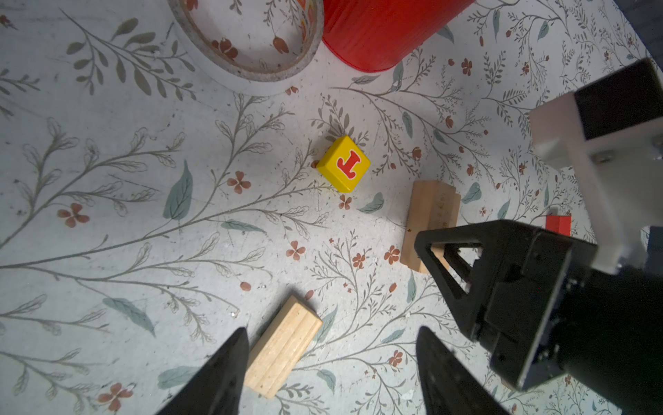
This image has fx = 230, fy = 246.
Operator: Suppose the red block at (558, 223) doesn't move. Would the red letter at (346, 167) have to travel farther from the camera or closer to the camera to reach it?
Robot: Farther
Operator: Would a person carrying the red letter at (346, 167) over to the red block at (558, 223) have to move it toward the right or the left side of the photo?
Robot: Right
